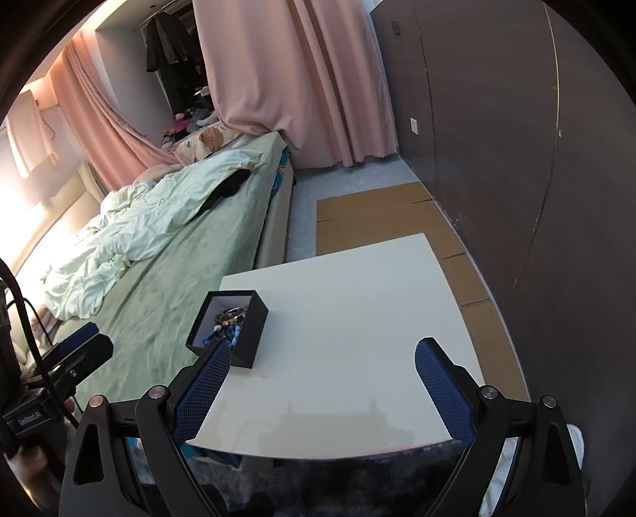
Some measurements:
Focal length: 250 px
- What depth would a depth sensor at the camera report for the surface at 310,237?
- 127.0 cm.
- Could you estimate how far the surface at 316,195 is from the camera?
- 155.6 cm.
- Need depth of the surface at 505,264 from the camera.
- 63.6 cm.
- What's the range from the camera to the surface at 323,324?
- 37.8 cm.
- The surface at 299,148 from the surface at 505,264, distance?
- 145.6 cm.
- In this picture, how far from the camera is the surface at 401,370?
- 29.3 cm.
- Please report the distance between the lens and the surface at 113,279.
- 71.5 cm.
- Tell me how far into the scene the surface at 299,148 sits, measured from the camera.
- 155.5 cm.
